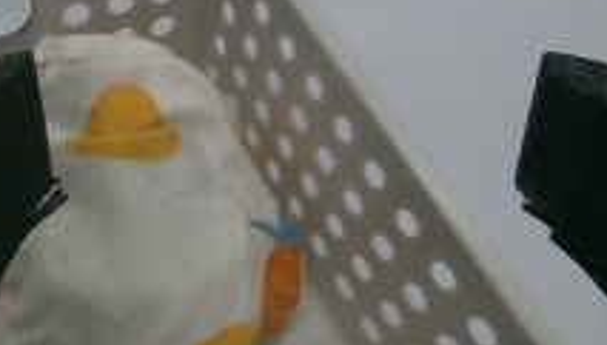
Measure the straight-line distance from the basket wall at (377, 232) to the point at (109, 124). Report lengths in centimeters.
7.6 cm
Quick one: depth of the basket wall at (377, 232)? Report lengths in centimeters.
17.0 cm
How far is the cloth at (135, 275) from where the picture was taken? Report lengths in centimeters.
13.8 cm
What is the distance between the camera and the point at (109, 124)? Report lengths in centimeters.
15.0 cm
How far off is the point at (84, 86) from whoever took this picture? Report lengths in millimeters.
158 mm
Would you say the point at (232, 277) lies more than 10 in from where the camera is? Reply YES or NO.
NO
